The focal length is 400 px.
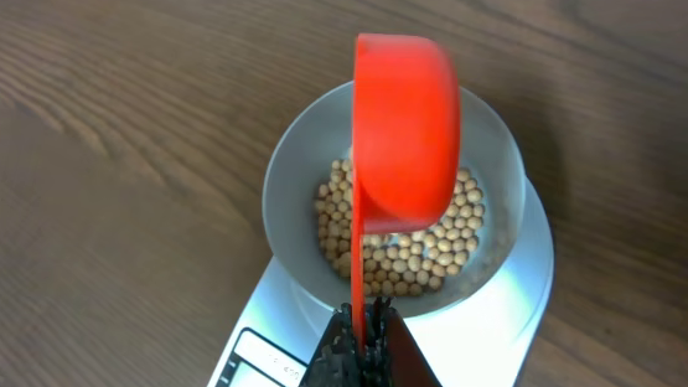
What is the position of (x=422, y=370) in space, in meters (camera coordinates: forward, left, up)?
(0.065, -0.013, -0.029)

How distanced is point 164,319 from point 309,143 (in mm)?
172

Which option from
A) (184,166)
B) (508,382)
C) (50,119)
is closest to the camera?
(508,382)

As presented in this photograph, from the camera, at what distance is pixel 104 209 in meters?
0.33

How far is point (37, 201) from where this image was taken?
35.2 cm

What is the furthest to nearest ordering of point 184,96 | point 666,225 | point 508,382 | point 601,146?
point 184,96
point 601,146
point 666,225
point 508,382

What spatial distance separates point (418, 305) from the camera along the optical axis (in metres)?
0.18

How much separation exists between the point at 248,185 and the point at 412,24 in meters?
0.18

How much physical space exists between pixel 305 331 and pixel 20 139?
346mm

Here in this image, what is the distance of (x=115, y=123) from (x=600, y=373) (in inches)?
15.83

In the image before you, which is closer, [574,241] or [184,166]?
[574,241]

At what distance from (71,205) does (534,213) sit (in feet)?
1.16

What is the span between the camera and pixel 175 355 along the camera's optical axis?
27.3cm

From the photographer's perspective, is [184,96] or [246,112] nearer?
[246,112]

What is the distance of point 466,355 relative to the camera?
0.20 m

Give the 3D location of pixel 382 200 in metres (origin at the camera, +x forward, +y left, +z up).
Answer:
(0.103, -0.010, -0.002)

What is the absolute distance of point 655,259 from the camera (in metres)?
0.22

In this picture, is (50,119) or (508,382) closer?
(508,382)

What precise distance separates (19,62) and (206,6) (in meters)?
0.22

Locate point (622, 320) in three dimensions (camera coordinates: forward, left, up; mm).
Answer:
(212, -152, -69)

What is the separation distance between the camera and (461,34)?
0.975 feet

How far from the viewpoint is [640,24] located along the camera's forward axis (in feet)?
0.87

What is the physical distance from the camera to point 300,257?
19.7 centimetres
